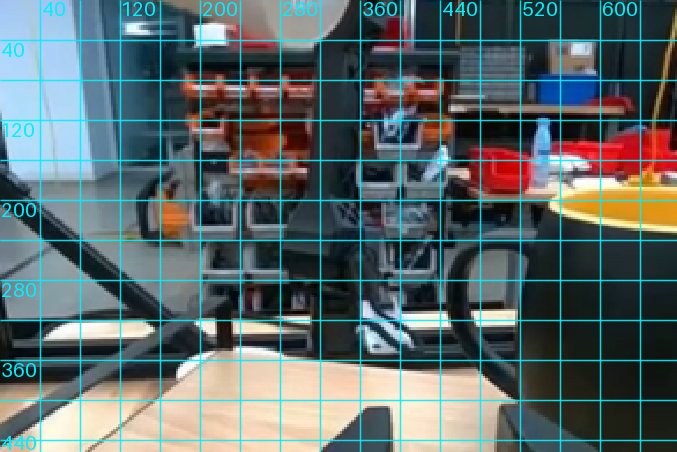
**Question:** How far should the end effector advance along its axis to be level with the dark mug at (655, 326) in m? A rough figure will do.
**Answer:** 0.11 meters

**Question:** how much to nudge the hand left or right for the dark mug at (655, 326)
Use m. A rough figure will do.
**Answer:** right 0.08 meters

